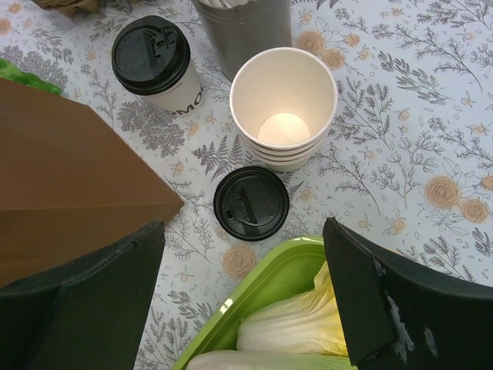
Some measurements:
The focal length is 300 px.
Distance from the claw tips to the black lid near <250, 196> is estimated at 0.235 meters.
